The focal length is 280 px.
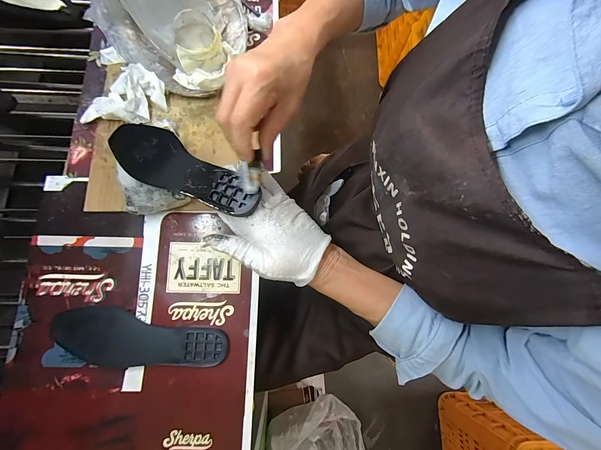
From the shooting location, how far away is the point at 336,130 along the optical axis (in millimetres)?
1399

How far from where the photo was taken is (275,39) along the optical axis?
0.840ft

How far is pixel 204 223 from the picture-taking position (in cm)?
41.4

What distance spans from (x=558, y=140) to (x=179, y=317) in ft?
1.40

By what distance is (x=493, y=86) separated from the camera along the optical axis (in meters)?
0.18

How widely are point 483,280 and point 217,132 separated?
0.41 metres

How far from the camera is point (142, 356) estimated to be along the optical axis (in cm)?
37.2

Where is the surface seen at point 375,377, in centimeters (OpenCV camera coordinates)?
(31.1, 63.2, 114.3)

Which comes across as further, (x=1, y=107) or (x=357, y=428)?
(x=357, y=428)

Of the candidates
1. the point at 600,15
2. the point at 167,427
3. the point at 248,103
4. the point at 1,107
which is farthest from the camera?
the point at 1,107

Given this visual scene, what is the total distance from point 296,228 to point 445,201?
15.6cm

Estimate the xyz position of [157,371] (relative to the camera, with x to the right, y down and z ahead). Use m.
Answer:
(-0.192, 0.196, 0.370)

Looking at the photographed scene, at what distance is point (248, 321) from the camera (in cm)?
39.3

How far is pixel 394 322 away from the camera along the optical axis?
29.1cm

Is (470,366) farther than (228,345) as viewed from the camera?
No

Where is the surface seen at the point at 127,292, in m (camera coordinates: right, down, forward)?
(-0.248, 0.097, 0.395)

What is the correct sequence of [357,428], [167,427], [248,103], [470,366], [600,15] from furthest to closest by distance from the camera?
[357,428]
[167,427]
[470,366]
[248,103]
[600,15]

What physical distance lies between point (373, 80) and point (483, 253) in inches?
62.91

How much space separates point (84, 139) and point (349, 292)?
467mm

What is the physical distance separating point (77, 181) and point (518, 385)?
23.12 inches

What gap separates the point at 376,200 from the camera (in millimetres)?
309

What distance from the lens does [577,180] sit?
0.444 feet

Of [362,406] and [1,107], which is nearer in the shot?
[1,107]
